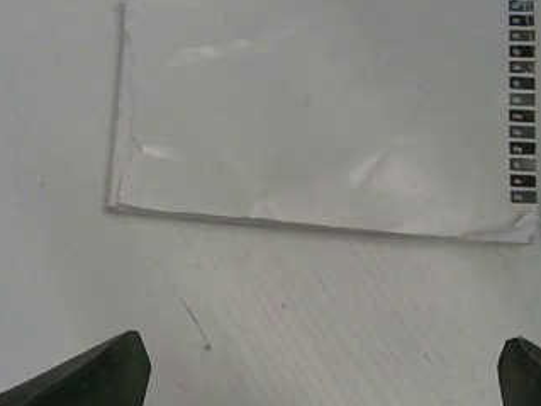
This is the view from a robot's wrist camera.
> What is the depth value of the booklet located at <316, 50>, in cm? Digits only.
30.0
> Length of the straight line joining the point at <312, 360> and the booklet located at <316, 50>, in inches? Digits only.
5.3
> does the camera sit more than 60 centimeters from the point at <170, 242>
No.
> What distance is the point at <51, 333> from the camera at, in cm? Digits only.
25.6
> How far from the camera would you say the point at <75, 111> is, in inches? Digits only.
11.1
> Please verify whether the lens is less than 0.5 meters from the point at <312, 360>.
Yes.
